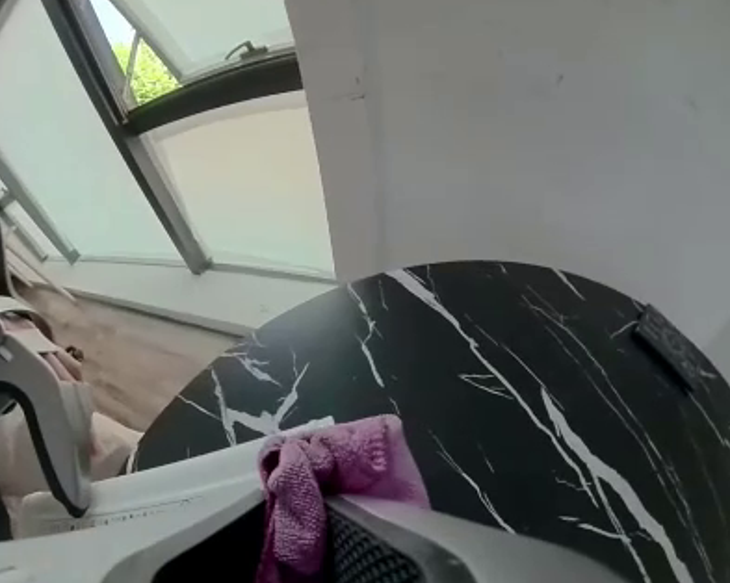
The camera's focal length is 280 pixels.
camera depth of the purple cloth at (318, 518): 0.073 metres
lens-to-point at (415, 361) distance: 0.261 metres
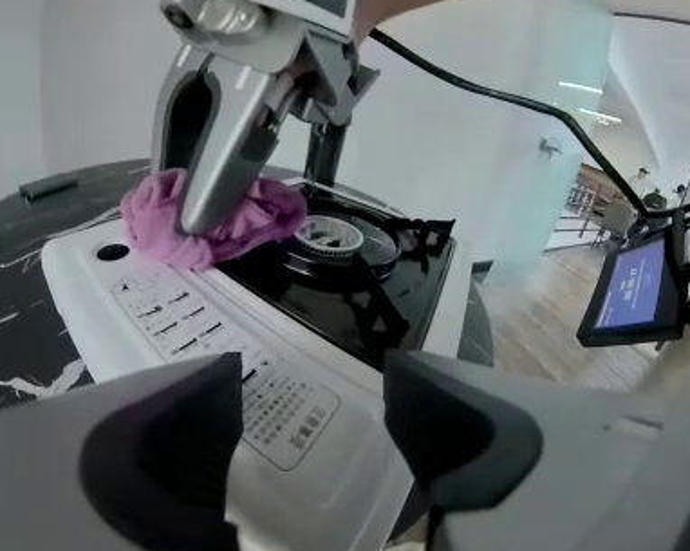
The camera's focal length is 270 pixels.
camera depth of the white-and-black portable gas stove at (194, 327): 0.126 metres
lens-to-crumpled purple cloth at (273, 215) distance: 0.190 metres
